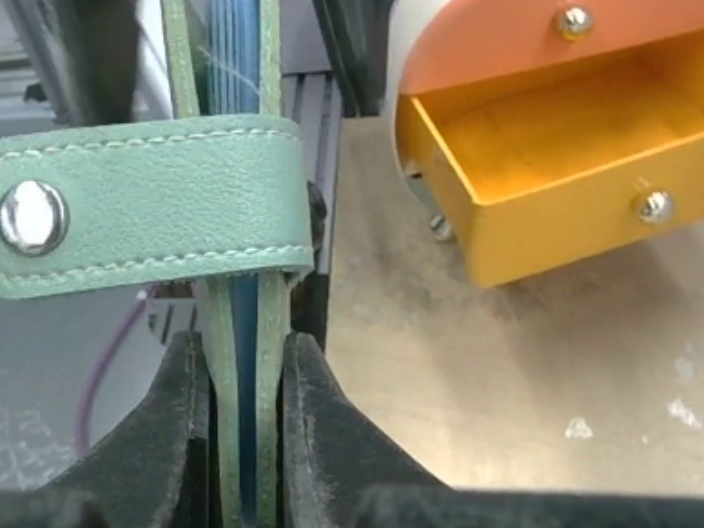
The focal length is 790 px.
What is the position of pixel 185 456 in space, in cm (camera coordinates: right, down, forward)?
(-1.9, 2.1, 8.6)

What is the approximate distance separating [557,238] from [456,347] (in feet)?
0.467

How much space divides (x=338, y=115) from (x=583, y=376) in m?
0.353

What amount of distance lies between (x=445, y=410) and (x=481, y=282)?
11.4cm

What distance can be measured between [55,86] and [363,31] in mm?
61

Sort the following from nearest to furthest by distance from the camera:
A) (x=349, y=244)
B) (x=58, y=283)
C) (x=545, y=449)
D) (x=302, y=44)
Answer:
(x=58, y=283) → (x=545, y=449) → (x=349, y=244) → (x=302, y=44)

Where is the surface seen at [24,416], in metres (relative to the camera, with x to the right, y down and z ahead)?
(-0.259, 0.121, 0.596)

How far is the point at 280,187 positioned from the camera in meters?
0.108

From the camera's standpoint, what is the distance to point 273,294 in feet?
0.386

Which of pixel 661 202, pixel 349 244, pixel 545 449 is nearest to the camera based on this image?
pixel 661 202

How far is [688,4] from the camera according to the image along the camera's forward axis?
0.525m

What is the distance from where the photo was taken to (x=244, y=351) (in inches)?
4.73

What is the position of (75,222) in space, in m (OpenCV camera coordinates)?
(-0.036, -0.005, 0.100)

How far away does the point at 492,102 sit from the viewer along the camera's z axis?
2.042 feet

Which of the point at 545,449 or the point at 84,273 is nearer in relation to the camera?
the point at 84,273

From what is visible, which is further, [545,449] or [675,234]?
[675,234]

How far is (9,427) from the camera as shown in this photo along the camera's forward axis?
590mm

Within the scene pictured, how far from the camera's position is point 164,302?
0.655m

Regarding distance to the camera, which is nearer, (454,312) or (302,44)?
(454,312)

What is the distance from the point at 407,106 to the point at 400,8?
0.215 feet

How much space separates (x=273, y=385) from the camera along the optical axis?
11.7 cm

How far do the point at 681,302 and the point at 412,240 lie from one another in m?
0.209

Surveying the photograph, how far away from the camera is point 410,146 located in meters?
0.567
